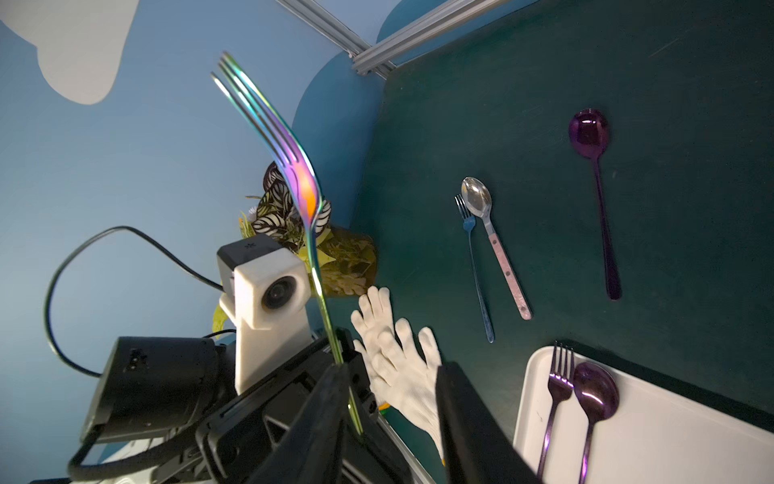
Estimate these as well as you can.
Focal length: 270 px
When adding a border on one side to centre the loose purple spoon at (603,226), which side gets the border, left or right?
right
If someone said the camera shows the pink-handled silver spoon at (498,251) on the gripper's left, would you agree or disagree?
disagree
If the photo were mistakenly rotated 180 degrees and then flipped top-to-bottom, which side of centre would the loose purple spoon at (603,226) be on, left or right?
left
